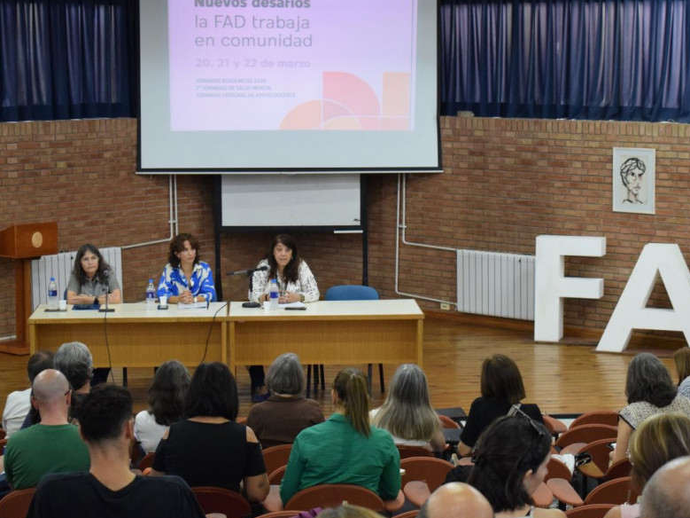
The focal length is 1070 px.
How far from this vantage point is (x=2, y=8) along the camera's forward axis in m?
9.84

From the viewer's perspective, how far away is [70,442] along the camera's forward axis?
169 inches

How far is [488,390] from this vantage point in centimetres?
504

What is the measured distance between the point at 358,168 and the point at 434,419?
5.63m

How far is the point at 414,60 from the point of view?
1052 cm

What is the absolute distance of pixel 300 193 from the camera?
1084 centimetres

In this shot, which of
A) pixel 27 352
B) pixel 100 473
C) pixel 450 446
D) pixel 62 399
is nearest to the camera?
pixel 100 473

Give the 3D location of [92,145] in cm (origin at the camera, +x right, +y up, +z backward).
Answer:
(-244, 109, -1044)

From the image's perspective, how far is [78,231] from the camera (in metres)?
10.4

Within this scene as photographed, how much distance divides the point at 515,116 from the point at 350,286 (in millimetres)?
3101

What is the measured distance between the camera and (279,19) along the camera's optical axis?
33.9ft

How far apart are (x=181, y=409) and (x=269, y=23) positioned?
5.94 meters

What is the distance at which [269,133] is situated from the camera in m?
10.5

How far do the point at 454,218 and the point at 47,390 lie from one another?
280 inches

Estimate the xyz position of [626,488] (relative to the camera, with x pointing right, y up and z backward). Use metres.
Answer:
(1.11, -0.91, -4.20)

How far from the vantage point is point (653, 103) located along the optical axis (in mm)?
9750

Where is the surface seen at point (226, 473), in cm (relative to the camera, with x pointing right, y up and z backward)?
(-48, -87, -437)

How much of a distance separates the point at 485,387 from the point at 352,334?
9.92ft

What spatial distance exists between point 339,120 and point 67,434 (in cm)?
664

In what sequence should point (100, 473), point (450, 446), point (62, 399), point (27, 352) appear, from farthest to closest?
1. point (27, 352)
2. point (450, 446)
3. point (62, 399)
4. point (100, 473)

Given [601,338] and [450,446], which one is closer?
[450,446]

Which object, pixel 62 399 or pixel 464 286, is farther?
pixel 464 286

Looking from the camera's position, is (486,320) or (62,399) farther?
(486,320)
